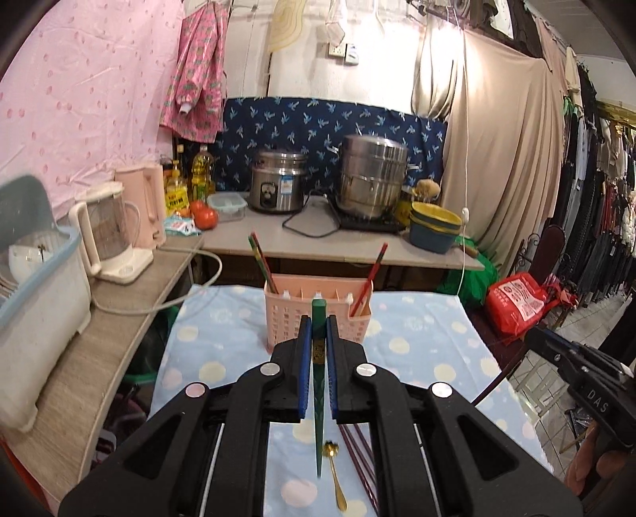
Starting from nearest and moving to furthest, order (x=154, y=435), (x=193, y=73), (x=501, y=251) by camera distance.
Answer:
(x=154, y=435) < (x=193, y=73) < (x=501, y=251)

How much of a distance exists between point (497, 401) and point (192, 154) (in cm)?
154.3

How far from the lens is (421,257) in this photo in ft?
2.74

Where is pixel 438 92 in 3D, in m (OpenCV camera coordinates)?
(0.646, -0.889, 0.973)

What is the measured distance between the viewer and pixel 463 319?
0.58m

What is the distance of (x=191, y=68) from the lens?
70.3 cm

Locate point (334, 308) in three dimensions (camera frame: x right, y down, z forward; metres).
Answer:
(0.027, 0.080, 0.388)

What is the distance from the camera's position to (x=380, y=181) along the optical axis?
867 mm

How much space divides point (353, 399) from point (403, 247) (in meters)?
0.89

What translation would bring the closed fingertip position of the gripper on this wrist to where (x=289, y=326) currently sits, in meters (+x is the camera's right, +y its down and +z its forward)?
(-0.048, 0.083, 0.278)

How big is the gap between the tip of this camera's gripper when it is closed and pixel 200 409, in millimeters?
85

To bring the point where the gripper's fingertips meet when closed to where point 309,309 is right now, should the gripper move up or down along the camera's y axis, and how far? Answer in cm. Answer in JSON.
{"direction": "down", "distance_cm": 4.8}

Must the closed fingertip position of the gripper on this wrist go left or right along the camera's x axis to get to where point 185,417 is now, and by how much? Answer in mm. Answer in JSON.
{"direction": "left", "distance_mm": 35}

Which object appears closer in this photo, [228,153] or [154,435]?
[154,435]

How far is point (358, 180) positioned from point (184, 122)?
847 millimetres

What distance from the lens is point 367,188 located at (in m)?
0.88

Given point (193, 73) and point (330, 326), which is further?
point (193, 73)

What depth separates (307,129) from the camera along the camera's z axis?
1086mm

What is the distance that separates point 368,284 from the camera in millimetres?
438

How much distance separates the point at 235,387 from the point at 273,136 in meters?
1.23

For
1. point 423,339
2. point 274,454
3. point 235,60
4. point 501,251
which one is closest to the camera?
point 274,454

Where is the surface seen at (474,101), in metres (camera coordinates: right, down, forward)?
(0.785, -0.789, 0.856)

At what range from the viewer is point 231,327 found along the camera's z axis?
48.9cm

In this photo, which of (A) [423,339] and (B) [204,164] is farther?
(B) [204,164]

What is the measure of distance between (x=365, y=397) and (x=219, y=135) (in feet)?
4.33

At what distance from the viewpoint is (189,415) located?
0.05 m

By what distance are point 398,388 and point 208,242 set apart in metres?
0.78
